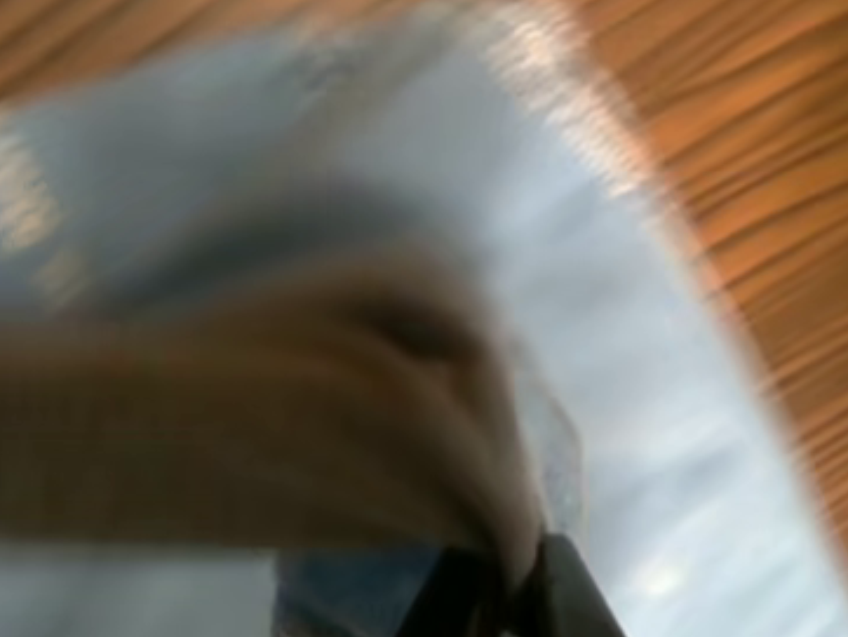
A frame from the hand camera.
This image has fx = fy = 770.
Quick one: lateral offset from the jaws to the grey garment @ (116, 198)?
3.0 in left or so.
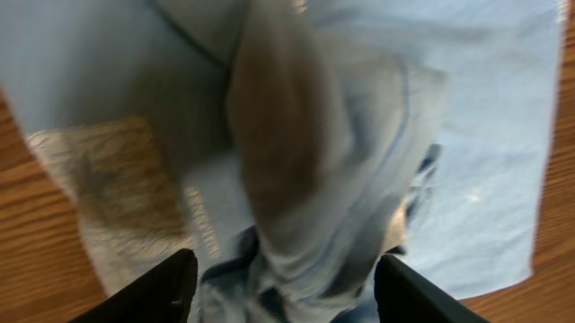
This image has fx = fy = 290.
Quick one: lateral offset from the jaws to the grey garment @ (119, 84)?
2.2 in left or so.
